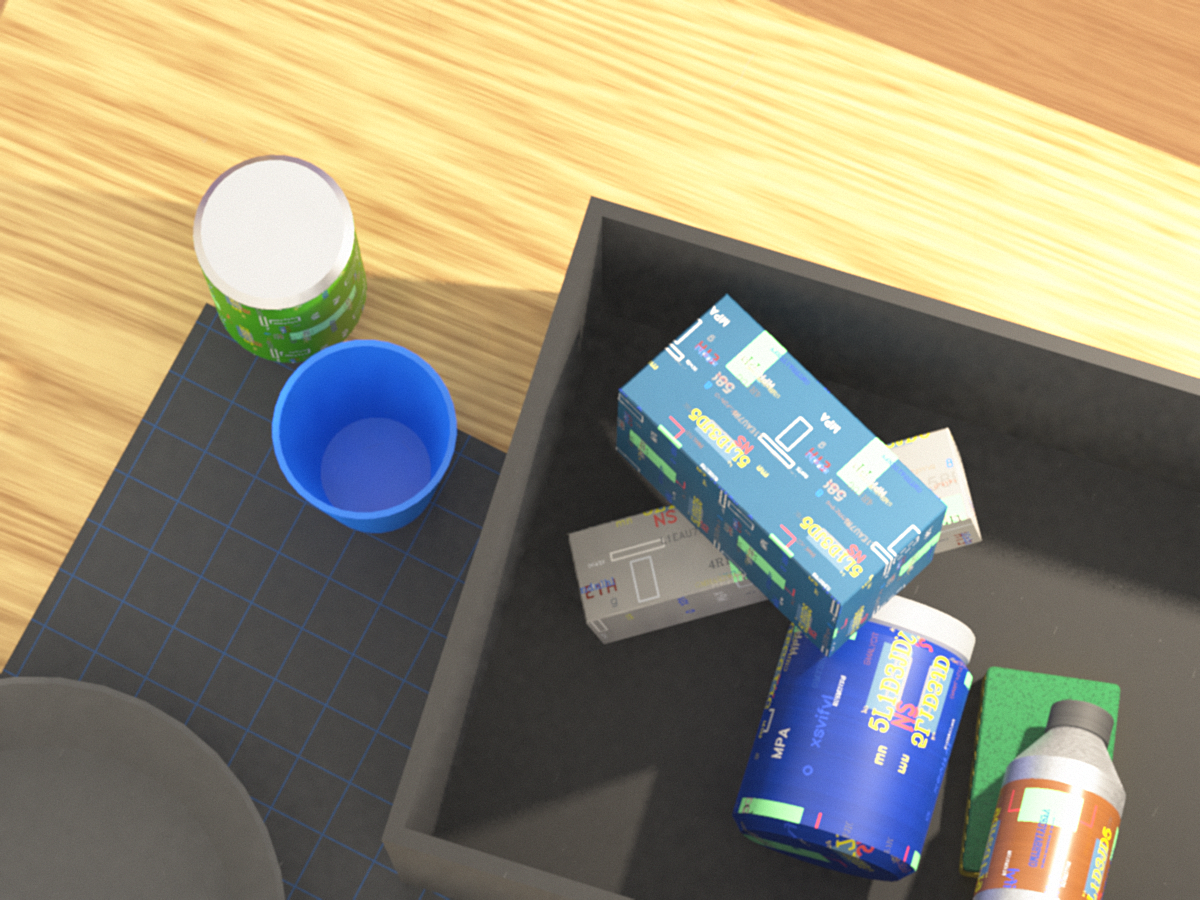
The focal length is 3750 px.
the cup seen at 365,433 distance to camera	1.81 meters
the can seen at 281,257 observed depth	1.72 meters
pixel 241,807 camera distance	1.74 meters
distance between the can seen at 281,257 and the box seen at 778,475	0.26 meters
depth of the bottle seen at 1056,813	1.69 meters
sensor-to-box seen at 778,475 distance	1.65 meters
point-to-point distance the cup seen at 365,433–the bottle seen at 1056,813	0.38 meters
